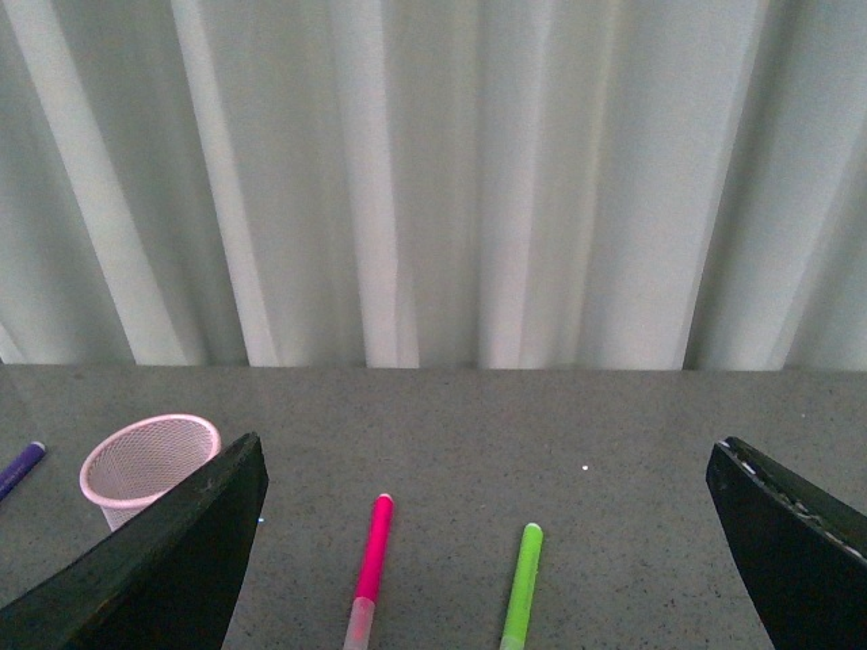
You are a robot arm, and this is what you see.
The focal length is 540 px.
**How far ahead of your fingertips is the green pen near (516,626), counting only the way the gripper faces, in cm?**
approx. 13.5 centimetres

**Which way should the end effector shift to line up with the pink pen near (381,520), left or right?**
left

**The pink pen near (381,520): how far in front of the fingers, along the direction the hand points, in cm?**
approx. 22.3 centimetres

**Which direction, left or right, aligns the end effector with the green pen near (516,626)?**
right

**Measure how far the green pen near (516,626) sits above or below the gripper's centerline in the wrist view. (in cm)**
27.9 centimetres down

**How far should the end effector advance along its axis to be level with the cup near (155,452), in cm?**
approx. 24.0 centimetres

